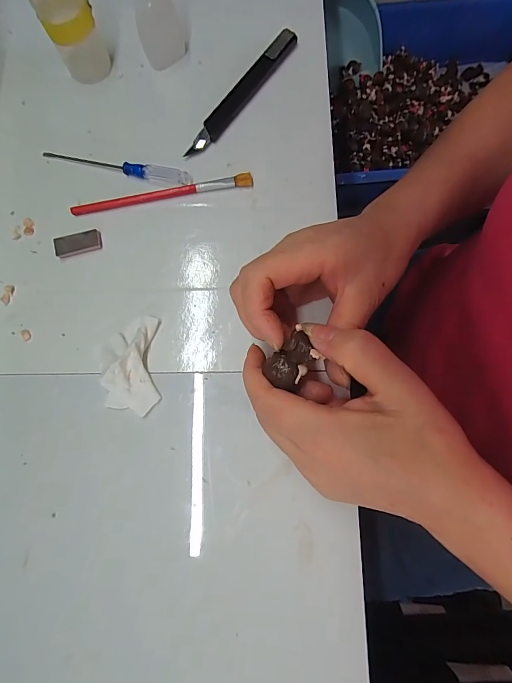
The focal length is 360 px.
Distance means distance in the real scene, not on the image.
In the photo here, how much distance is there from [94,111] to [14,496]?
1.017 ft

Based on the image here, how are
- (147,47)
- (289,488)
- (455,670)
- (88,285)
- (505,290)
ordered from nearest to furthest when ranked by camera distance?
1. (505,290)
2. (289,488)
3. (88,285)
4. (147,47)
5. (455,670)

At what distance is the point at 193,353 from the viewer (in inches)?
10.35

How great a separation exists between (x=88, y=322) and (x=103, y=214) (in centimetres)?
8.8

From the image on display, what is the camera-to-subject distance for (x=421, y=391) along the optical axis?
0.178 m

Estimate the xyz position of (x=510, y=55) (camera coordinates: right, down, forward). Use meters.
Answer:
(0.530, -0.596, 0.752)

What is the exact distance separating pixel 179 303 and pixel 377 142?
617 millimetres

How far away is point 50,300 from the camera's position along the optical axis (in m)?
0.273

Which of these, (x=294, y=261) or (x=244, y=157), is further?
(x=244, y=157)

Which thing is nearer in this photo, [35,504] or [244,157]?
[35,504]

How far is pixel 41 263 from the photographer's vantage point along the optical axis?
0.918 ft

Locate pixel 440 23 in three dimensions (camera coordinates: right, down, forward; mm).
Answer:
(354, -612, 693)

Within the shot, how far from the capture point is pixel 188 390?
0.842 ft

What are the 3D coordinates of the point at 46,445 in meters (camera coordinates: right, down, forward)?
(-0.146, 0.073, 0.252)

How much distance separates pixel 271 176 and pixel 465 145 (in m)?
0.148

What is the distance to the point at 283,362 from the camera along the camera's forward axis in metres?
0.205

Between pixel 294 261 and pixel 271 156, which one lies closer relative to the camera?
pixel 294 261

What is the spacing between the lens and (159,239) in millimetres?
281

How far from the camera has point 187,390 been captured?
25.7 cm

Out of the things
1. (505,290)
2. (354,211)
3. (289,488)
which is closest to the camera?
(505,290)

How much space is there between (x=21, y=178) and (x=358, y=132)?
0.611m

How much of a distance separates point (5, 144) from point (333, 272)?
0.984 feet

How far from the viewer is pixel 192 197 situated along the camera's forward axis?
0.285 metres
